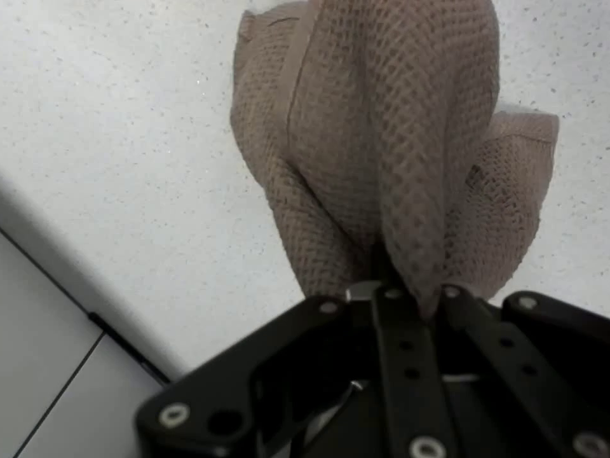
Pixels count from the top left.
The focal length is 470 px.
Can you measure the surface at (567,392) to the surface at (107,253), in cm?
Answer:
I get 51.3 centimetres.
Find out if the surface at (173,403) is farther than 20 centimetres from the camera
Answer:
no
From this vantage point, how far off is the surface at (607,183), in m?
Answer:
Close to 0.324 metres.
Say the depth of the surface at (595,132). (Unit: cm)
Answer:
The depth is 30.6 centimetres.
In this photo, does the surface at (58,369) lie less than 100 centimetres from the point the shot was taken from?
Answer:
yes
